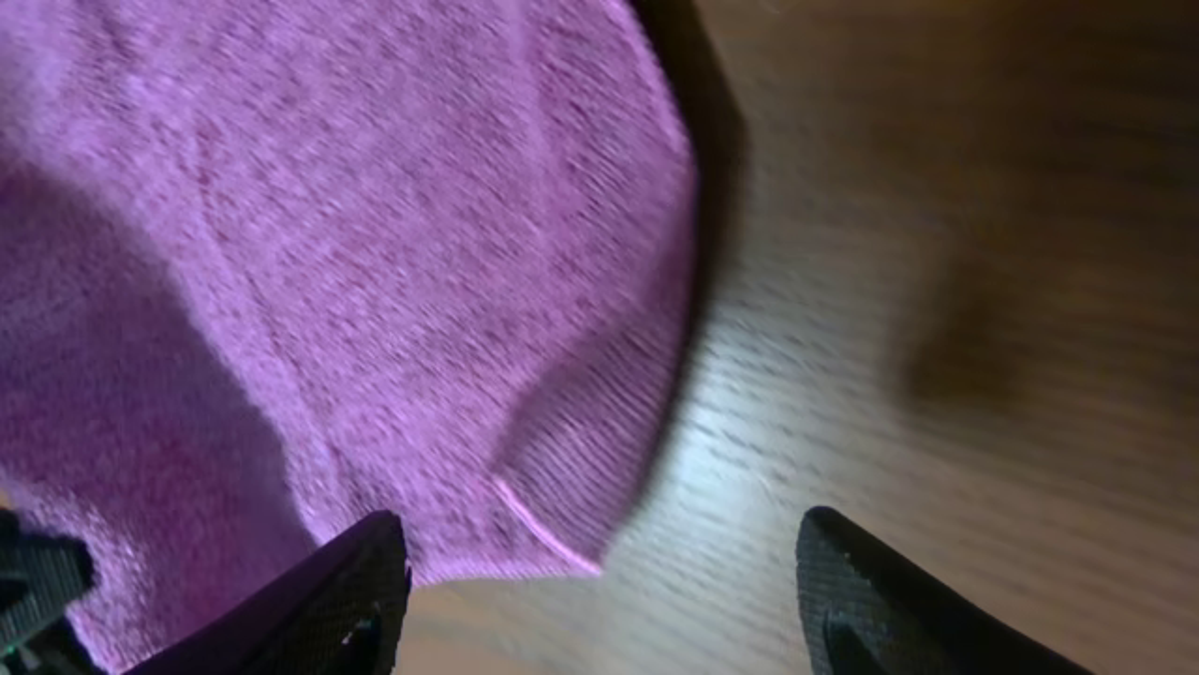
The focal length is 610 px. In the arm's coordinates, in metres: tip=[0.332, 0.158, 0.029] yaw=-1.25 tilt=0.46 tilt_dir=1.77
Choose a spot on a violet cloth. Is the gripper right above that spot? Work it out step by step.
Violet cloth: pixel (347, 195)
Spot straight below the gripper: (682, 432)
Gap right in the picture ~ -0.089 m
Gap up in the picture ~ 0.044 m
Picture right, in the arm's axes = (cos(yaw), sin(yaw)) = (cos(-1.25), sin(-1.25)) = (0.315, -0.949)
Picture up, in the arm's axes = (-sin(yaw), cos(yaw)) = (0.949, 0.315)
Move = gap right * picture right + gap up * picture up = -0.089 * (0.315, -0.949) + 0.044 * (0.949, 0.315) = (0.014, 0.098) m
New position = tip + move = (0.332, 0.158) + (0.014, 0.098) = (0.346, 0.256) m
Length of the move = sqrt(0.014**2 + 0.098**2) = 0.099 m
Lined up (within 0.02 m)? 0.099 >= 0.02, so no
